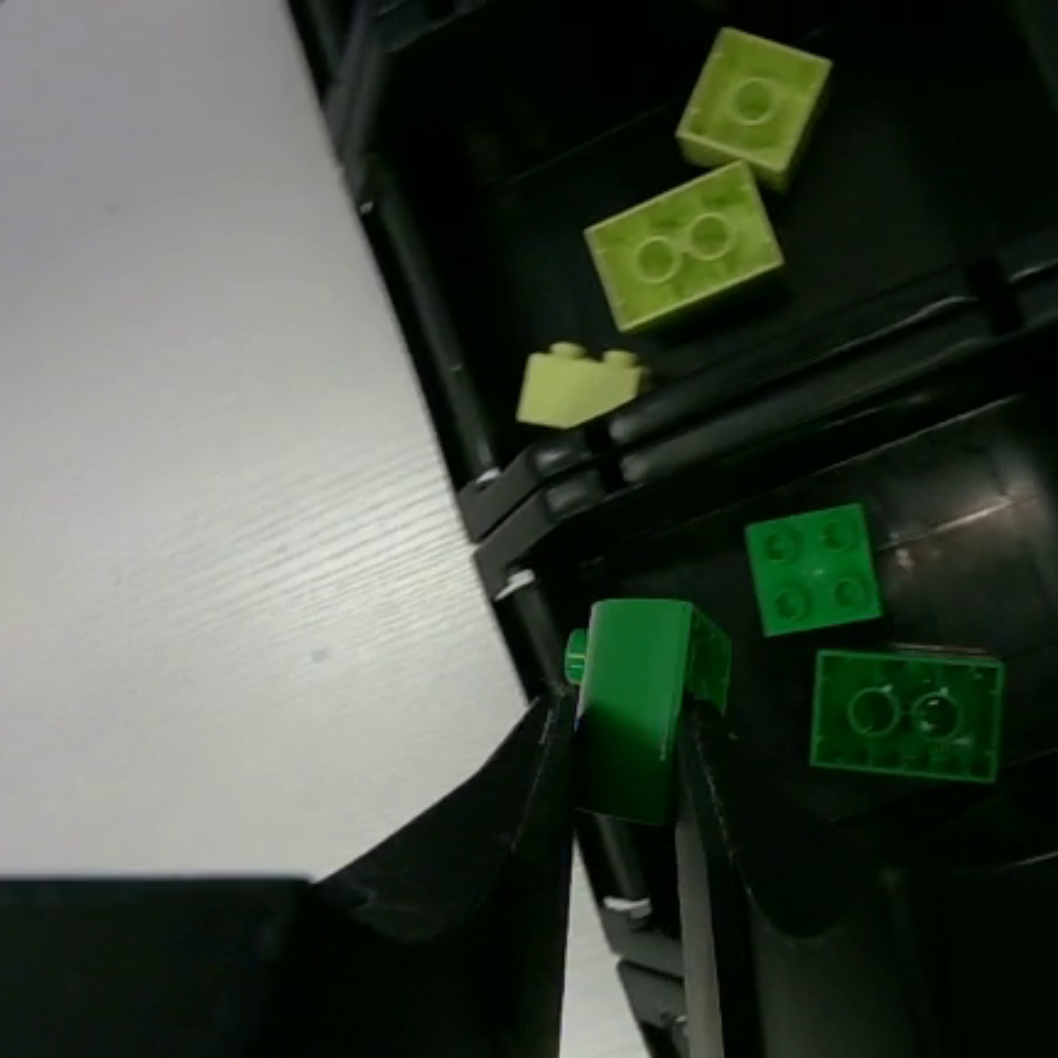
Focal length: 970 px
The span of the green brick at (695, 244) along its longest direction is 4.8 centimeters.
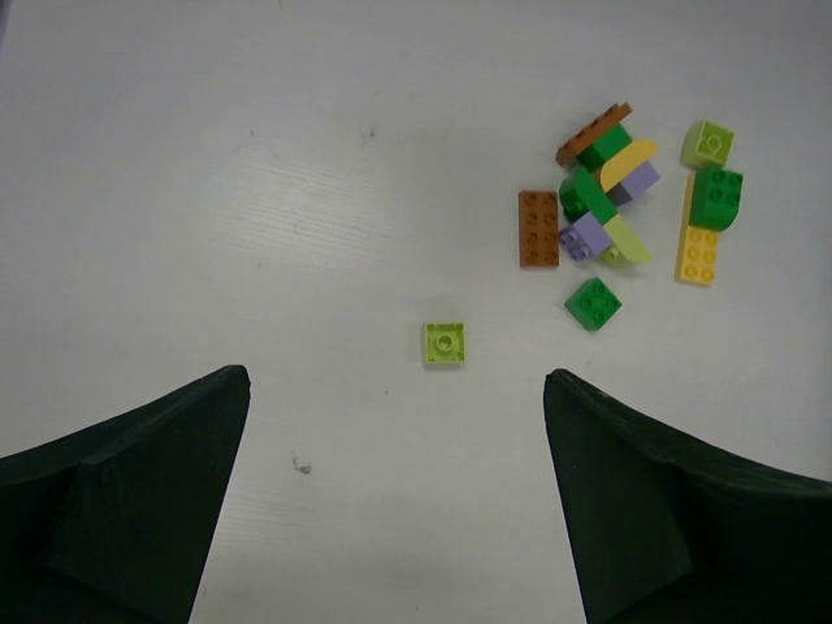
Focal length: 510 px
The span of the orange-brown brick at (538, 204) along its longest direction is 6.2 centimeters.
